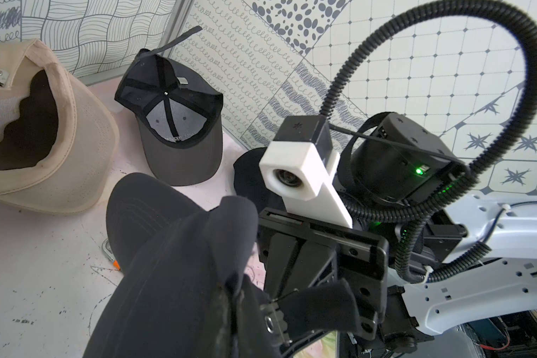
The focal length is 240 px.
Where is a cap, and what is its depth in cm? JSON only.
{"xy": [9, 133], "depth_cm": 34.6}
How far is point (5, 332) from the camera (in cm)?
24.8
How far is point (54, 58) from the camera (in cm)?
33.1
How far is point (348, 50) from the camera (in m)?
0.555
